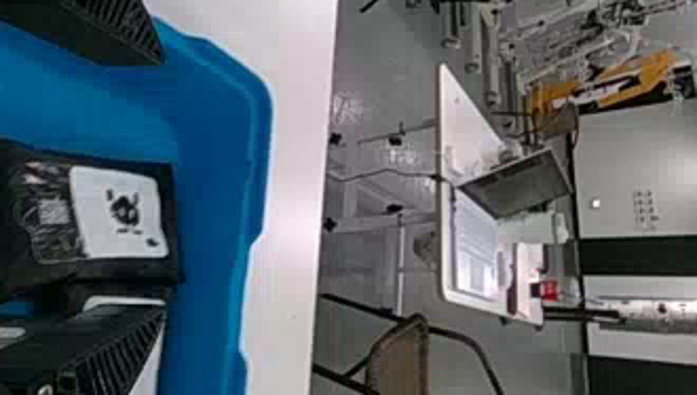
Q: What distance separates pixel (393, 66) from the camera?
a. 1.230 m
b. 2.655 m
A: b
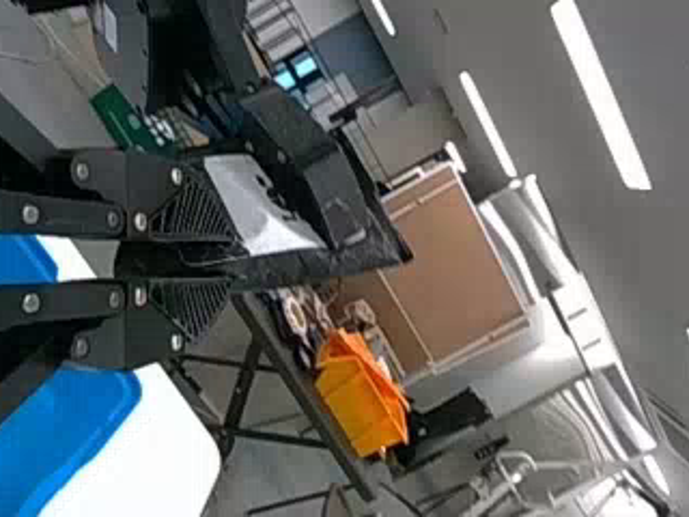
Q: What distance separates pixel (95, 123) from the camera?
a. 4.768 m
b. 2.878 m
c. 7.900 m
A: b
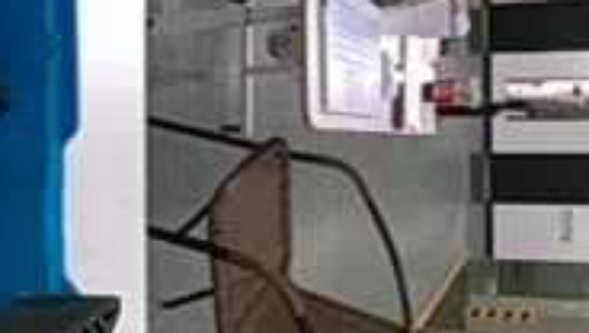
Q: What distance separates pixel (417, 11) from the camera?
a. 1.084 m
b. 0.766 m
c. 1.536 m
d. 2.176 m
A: c
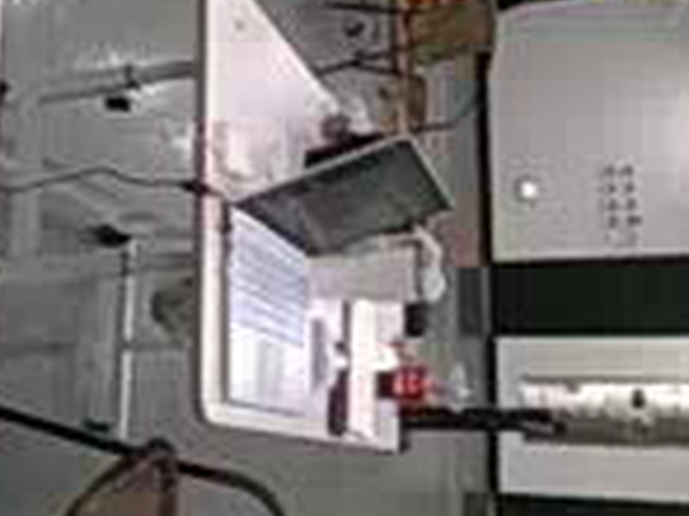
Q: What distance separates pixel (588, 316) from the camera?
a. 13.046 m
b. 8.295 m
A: b
